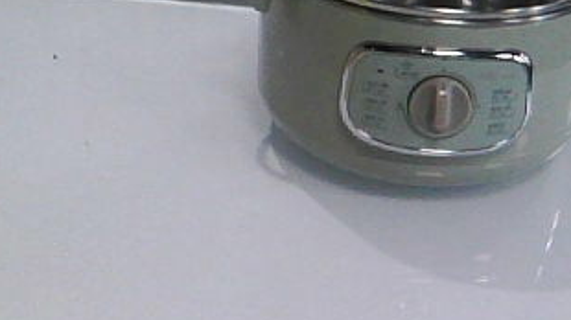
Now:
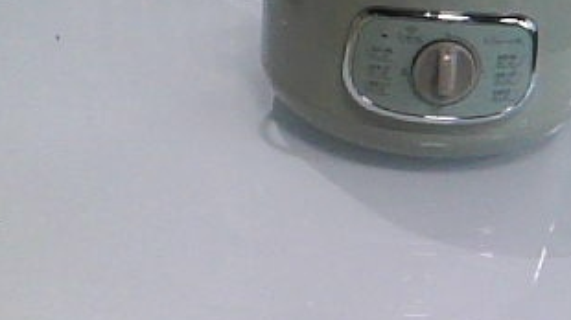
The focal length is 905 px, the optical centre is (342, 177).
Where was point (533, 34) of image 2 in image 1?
[528, 68]
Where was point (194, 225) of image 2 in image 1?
[192, 258]
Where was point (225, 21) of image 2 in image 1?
[223, 38]
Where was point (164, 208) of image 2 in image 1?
[162, 241]
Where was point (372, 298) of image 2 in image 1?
out of view
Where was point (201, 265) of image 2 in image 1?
[199, 302]
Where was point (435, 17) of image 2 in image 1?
[430, 53]
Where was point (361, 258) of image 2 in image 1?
[358, 292]
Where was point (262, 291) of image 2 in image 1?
out of view
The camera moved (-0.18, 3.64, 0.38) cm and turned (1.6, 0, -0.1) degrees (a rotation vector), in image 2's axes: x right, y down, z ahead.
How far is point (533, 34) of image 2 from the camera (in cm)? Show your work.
In image 1: (528, 68)
Lens distortion: small
Corrected for the turn = (528, 68) rotated by (-1.6, 0, 0.1) degrees = (528, 94)
Shift in y = 94 - 34 = 60 px
Pixels from centre = 94 - 177 = -83 px
Depth = (focal length * move down - pixels from centre * move ahead) / shift = (905 * 3.64 - (-83) * 0.38) / 60 = (3294.2 - (-31.54)) / 60 = 3325.74 / 60 = 55.4 cm
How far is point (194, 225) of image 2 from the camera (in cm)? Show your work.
In image 1: (192, 258)
Lens distortion: small
Corrected for the turn = (192, 258) rotated by (-1.6, 0, 0.1) degrees = (191, 283)
Shift in y = 283 - 225 = 58 px
Pixels from centre = 283 - 177 = 106 px
Depth = (focal length * move down - pixels from centre * move ahead) / shift = (905 * 3.64 - 106 * 0.38) / 58 = (3294.2 - 40.28) / 58 = 3253.92 / 58 = 56.1 cm
